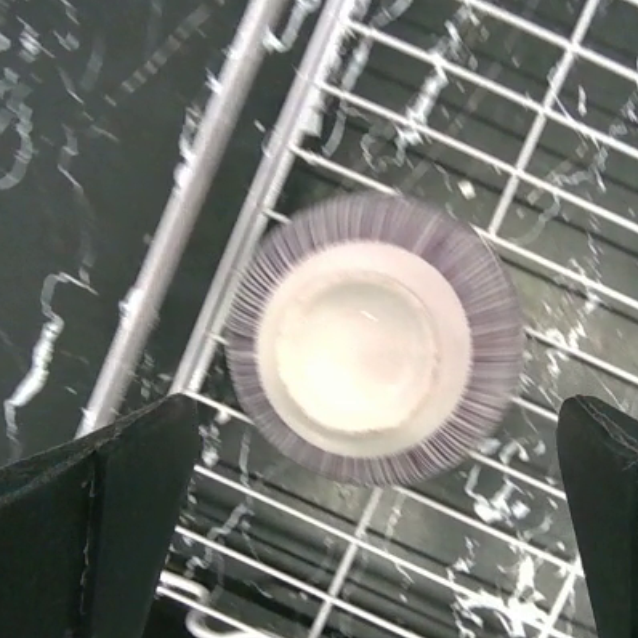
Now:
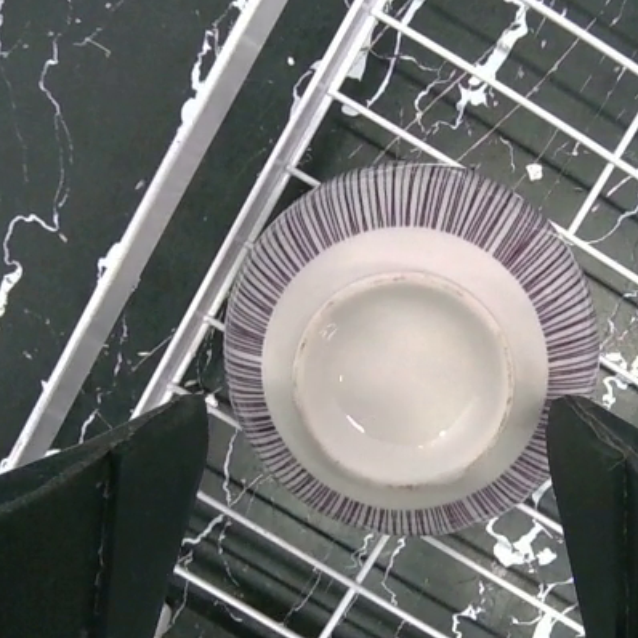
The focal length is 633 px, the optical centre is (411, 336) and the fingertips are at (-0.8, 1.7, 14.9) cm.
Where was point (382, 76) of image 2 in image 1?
[330, 129]
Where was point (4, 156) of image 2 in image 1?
[38, 230]
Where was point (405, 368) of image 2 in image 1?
[359, 343]
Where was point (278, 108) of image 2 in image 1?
[252, 164]
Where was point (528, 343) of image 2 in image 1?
[449, 315]
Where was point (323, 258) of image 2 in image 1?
[291, 271]
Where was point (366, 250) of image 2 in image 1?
[322, 261]
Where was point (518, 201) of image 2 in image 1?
[437, 212]
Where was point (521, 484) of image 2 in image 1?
[470, 431]
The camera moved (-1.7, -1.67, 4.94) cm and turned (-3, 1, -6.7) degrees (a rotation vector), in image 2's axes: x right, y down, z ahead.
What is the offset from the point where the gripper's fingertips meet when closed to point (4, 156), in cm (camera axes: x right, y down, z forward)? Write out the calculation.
Same point in image 1: (38, 230)
Lens distortion: small
Corrected for the turn = (38, 230) rotated by (3, -1, 6.7) degrees = (36, 150)
Disparity in x = 36 - 4 = 32 px
Pixels from centre = 36 - 411 = -375 px
Depth = (focal length * move right - pixels from centre * move ahead) / disparity = (633 * (-1.7) - (-375) * 4.94) / 32 = (-1076.1 - (-1852.5)) / 32 = 776.4 / 32 = 24.3 cm
Right of the camera ≈ -15.8 cm
Down from the camera ≈ -7.0 cm
Offset = (right, down, depth) - fingertips = (-15.8, -7.0, 24.3) - (-0.8, 1.7, 14.9) = (-15.0, -8.7, 9.4) cm
If I closed now, would that point be between the fingertips? no
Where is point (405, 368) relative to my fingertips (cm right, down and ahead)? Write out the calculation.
Same point in image 1: (359, 343)
Lens distortion: small
Corrected for the turn = (359, 343) rotated by (3, -1, 6.7) degrees = (349, 303)
Disparity in y = 303 - 368 = -65 px
Pixels from centre = 303 - 336 = -33 px
Depth = (focal length * move down - pixels from centre * move ahead) / disparity = (633 * (-1.67) - (-33) * 4.94) / (-65) = (-1057.11 - (-163.02)) / (-65) = -894.09 / (-65) = 13.8 cm
Right of the camera = (x - centre x) * depth / focal length = (405 - 411) * 13.8 / 633 = -0.1 cm
Down from the camera = (y - centre y) * depth / focal length = (368 - 336) * 13.8 / 633 = 0.7 cm
Offset = (right, down, depth) - fingertips = (-0.1, 0.7, 13.8) - (-0.8, 1.7, 14.9) = (0.7, -1.0, -1.1) cm
If I closed now, would that point be between the fingertips? maybe
